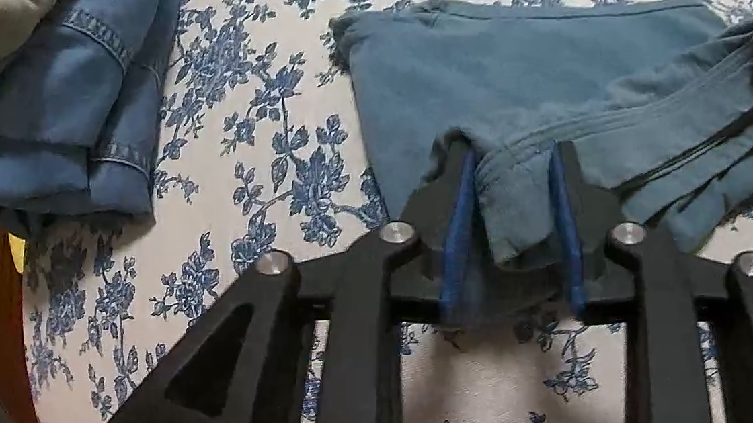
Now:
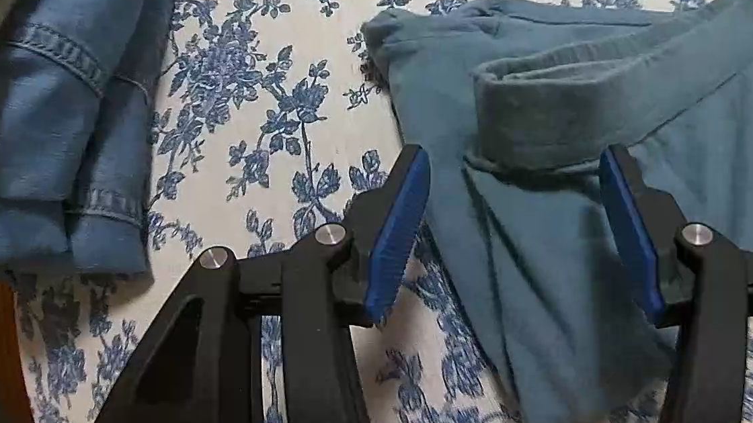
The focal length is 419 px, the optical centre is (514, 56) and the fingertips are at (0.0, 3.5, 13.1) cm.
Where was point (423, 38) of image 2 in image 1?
[375, 27]
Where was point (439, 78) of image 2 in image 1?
[386, 58]
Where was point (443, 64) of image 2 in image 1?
[390, 45]
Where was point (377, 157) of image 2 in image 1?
[338, 120]
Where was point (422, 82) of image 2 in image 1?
[373, 58]
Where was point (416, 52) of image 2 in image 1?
[368, 36]
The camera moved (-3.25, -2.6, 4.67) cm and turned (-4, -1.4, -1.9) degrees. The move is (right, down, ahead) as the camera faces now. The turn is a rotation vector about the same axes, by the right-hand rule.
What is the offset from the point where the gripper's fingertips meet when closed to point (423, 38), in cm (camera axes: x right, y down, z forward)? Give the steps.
Same point in image 1: (375, 27)
Lens distortion: small
Without the rotation = (375, 27) rotated by (4, 1.4, 1.9) degrees = (387, -7)
Parallax in y = -7 - 38 = -45 px
Pixels from centre = -7 - 56 = -63 px
Depth = (focal length * move down - pixels from centre * move ahead) / parallax = (419 * (-2.6) - (-63) * 4.67) / (-45) = (-1089.4 - (-294.21)) / (-45) = -795.19 / (-45) = 17.7 cm
Right of the camera = (x - centre x) * depth / focal length = (423 - 514) * 17.7 / 419 = -3.8 cm
Down from the camera = (y - centre y) * depth / focal length = (38 - 56) * 17.7 / 419 = -0.8 cm
Offset = (right, down, depth) - fingertips = (-3.8, -0.8, 17.7) - (0.0, 3.5, 13.1) = (-3.8, -4.3, 4.6) cm
Is that point where the fingertips would close? no
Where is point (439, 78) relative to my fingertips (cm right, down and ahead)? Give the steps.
Same point in image 1: (386, 58)
Lens distortion: small
Without the rotation = (386, 58) rotated by (4, 1.4, 1.9) degrees = (397, 25)
Parallax in y = 25 - 78 = -53 px
Pixels from centre = 25 - 56 = -31 px
Depth = (focal length * move down - pixels from centre * move ahead) / parallax = (419 * (-2.6) - (-31) * 4.67) / (-53) = (-1089.4 - (-144.77)) / (-53) = -944.63 / (-53) = 17.8 cm
Right of the camera = (x - centre x) * depth / focal length = (439 - 514) * 17.8 / 419 = -3.2 cm
Down from the camera = (y - centre y) * depth / focal length = (78 - 56) * 17.8 / 419 = 0.9 cm
Offset = (right, down, depth) - fingertips = (-3.2, 0.9, 17.8) - (0.0, 3.5, 13.1) = (-3.2, -2.6, 4.7) cm
Is that point where the fingertips would close? no
